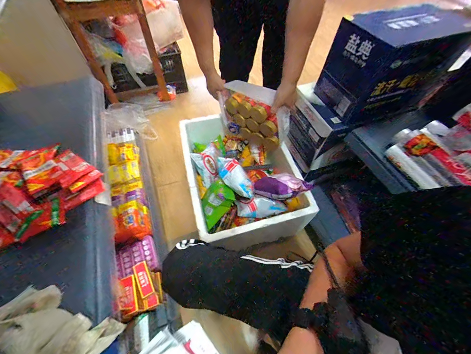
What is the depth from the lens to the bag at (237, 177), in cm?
71.8
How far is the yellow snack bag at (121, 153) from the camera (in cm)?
93.4
